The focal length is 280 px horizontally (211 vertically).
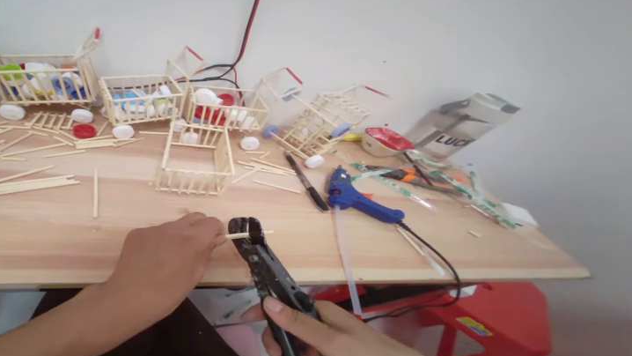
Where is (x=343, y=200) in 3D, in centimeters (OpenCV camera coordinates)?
(3.4, 4.4, 45.3)

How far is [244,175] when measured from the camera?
416 mm

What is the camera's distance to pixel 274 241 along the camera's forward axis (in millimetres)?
349

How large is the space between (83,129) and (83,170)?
10.1cm

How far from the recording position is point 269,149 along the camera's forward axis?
0.511 meters

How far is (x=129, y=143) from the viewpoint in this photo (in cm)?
35.4

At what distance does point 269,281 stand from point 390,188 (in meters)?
0.351

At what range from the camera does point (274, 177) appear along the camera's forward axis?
44.5cm

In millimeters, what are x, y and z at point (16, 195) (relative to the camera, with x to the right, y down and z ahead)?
(-316, 29, 213)

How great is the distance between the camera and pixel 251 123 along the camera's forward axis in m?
0.451

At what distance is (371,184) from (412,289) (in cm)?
25.2

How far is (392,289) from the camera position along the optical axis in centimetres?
58.9

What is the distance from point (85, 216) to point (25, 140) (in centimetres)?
18.4

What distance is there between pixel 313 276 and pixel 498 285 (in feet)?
2.433

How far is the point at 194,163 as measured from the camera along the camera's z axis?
394mm

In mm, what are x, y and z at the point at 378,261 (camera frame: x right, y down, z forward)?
(68, 136, 403)

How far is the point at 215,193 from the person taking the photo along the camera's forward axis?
0.362 metres
